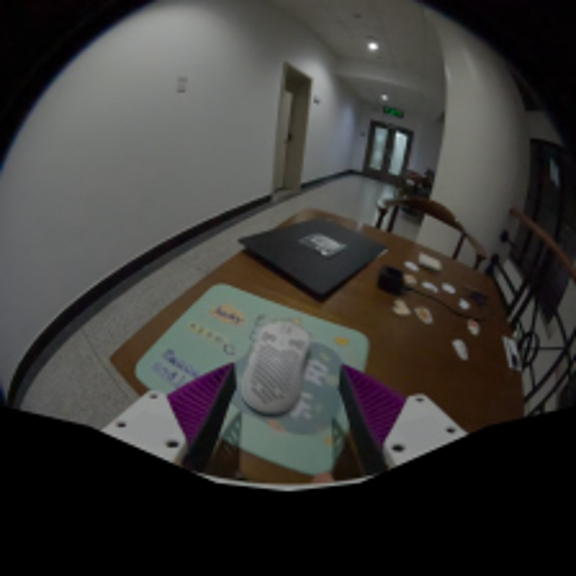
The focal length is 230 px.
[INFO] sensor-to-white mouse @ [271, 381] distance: 8.6 inches
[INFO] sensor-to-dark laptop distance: 18.1 inches
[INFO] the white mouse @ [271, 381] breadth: 2.2 inches
